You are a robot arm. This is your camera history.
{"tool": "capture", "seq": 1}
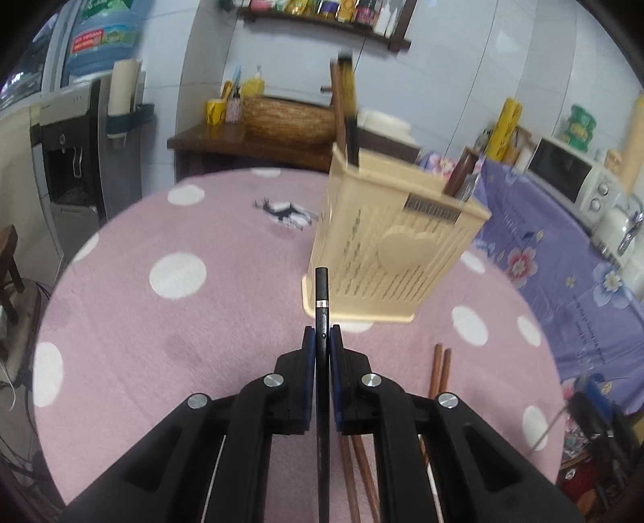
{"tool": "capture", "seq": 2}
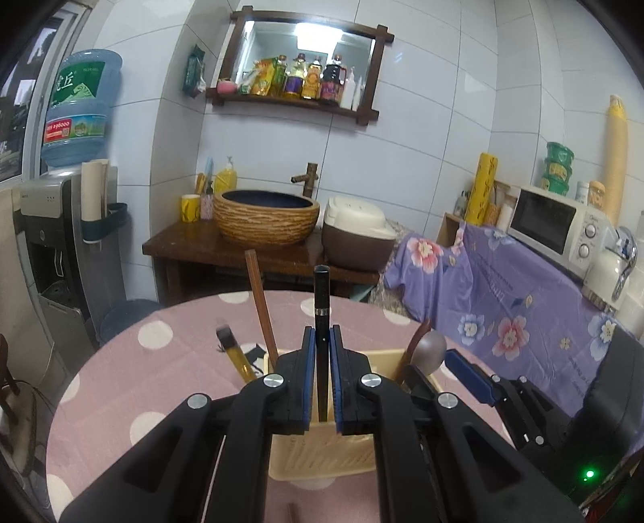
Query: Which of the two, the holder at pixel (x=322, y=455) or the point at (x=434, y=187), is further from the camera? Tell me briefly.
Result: The point at (x=434, y=187).
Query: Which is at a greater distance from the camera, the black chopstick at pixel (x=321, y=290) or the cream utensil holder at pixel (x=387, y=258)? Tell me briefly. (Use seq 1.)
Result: The cream utensil holder is deeper.
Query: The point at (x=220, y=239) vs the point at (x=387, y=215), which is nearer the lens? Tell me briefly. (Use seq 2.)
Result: The point at (x=220, y=239).
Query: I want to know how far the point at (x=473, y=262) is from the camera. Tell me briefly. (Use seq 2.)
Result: That's 36.4 in.
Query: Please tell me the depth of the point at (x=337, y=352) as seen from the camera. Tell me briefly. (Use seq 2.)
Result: Roughly 3.9 in.
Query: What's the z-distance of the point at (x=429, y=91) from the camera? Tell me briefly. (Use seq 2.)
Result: It's about 35.6 in away.
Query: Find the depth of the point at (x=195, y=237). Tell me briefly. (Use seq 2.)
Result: Depth: 30.4 in.
